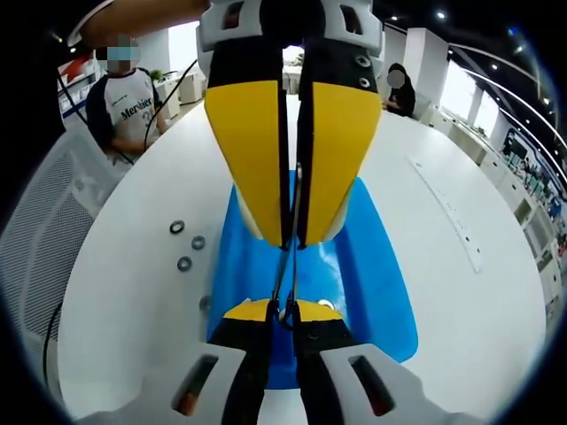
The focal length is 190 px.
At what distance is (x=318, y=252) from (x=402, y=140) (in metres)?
0.46

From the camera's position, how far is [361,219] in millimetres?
165

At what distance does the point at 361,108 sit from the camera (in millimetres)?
43

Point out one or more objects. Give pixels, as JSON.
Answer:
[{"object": "tweezers", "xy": [295, 265]}]

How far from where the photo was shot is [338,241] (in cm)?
18.5

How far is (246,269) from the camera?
15.7 centimetres

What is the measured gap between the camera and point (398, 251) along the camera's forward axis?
0.18 m

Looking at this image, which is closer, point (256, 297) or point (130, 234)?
point (256, 297)

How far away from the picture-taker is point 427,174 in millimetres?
310

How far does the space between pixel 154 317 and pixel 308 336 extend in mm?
139

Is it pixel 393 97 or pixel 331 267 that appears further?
pixel 393 97

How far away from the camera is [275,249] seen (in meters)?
0.17

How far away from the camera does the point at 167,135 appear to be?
355 mm

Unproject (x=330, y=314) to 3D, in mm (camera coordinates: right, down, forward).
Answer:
(23, 50, 84)

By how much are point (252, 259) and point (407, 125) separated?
76.0 centimetres

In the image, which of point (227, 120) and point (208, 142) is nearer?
point (227, 120)

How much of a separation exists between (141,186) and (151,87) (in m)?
0.74

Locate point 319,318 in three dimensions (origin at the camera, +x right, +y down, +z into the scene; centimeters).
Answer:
(1.6, 5.0, 8.1)
